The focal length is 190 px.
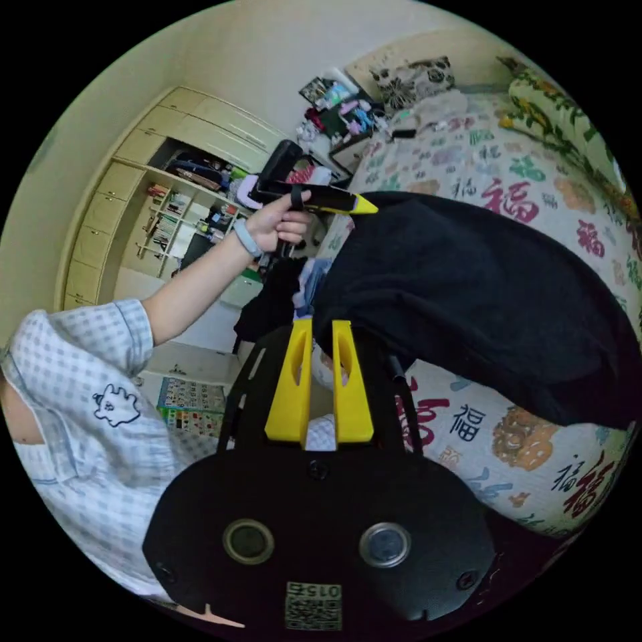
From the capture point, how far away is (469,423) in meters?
0.318

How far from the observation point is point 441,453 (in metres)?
0.339

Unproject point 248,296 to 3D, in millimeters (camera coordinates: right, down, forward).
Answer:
(-964, -389, 2385)

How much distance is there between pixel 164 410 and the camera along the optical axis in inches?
46.91

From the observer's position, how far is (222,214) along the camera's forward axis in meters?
1.984

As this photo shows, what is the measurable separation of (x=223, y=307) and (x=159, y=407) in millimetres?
1779

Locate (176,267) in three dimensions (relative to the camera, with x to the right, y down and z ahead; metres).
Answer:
(-2.029, -0.812, 2.114)

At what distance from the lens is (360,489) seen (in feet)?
0.130

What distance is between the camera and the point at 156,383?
1.414 m

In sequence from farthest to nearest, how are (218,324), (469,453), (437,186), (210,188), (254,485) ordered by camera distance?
(218,324), (210,188), (437,186), (469,453), (254,485)

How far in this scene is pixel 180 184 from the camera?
151.7 centimetres

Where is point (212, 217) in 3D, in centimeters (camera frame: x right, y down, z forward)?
(-145.2, -144.4, 203.6)

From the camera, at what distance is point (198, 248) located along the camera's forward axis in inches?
82.52

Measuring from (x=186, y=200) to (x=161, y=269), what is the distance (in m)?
1.022

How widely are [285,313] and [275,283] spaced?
0.136 metres

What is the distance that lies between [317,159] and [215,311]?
2471mm

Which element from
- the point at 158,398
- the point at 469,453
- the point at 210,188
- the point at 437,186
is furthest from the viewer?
the point at 210,188

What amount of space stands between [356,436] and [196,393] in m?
2.164

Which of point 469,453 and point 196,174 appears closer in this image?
point 469,453

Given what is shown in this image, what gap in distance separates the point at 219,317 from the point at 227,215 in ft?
4.908

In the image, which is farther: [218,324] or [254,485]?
[218,324]

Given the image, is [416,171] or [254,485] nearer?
[254,485]

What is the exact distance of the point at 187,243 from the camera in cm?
209.4
